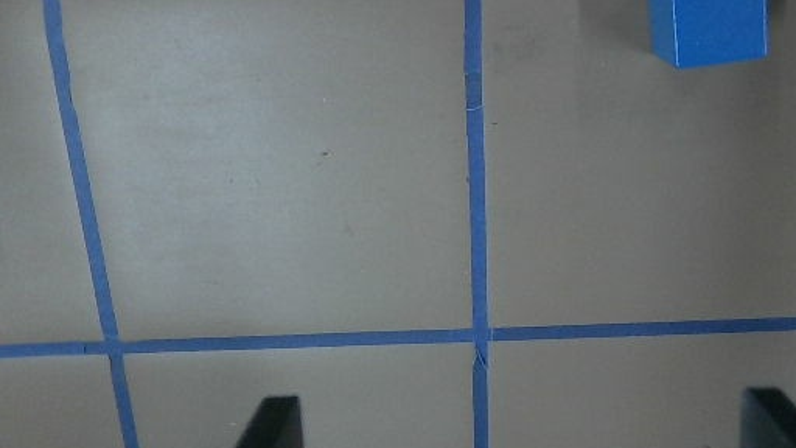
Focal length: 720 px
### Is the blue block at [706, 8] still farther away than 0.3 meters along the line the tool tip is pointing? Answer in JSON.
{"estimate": false}

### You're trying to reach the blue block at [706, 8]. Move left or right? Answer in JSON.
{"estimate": "right"}

